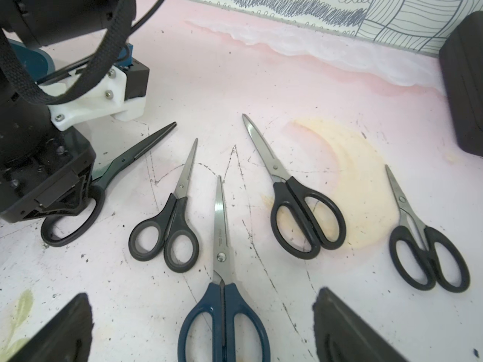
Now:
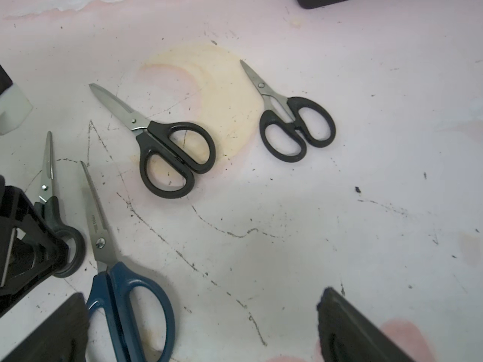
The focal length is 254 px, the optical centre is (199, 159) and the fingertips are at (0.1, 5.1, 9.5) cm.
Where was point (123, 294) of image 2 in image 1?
[232, 314]
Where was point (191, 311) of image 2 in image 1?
out of view
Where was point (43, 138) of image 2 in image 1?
[191, 140]
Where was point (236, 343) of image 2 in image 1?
out of view
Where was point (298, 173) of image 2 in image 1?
[418, 301]
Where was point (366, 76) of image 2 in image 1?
out of view
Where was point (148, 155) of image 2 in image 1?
[281, 204]
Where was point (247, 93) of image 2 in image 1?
[385, 199]
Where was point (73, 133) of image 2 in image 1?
[217, 148]
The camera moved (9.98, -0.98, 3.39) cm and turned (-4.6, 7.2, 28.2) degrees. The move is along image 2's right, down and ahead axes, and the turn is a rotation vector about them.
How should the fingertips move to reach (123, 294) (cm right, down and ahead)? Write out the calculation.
Same point in image 1: (232, 314)
Lens distortion: small
Corrected for the turn = (232, 314) rotated by (4.6, -7.2, -28.2) degrees = (260, 261)
Disparity in x = 260 − 123 = 137 px
Pixels from centre = 260 − 199 = 61 px
Depth = (focal length × move right − pixels from centre × move ahead) / disparity = (254 × 9.98 − 61 × 3.39) / 137 = (2534.92 − 206.79) / 137 = 2328.13 / 137 = 17.0 cm
Right of the camera ≈ -5.1 cm
Down from the camera ≈ 8.4 cm
From the fingertips = (right, down, depth) − fingertips = (-5.1, 8.4, 17.0) − (0.1, 5.1, 9.5) = (-5.2, 3.3, 7.5) cm
Between the fingers? no
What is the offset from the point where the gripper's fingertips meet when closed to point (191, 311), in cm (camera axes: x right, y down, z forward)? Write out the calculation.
Same point in image 1: out of view, so can't triangulate
Depth ≈ 17.3 cm
Right of the camera ≈ -0.6 cm
Down from the camera ≈ 9.7 cm
From the fingertips = (right, down, depth) − fingertips = (-0.6, 9.7, 17.3) − (0.1, 5.1, 9.5) = (-0.7, 4.6, 7.8) cm
Between the fingers? no
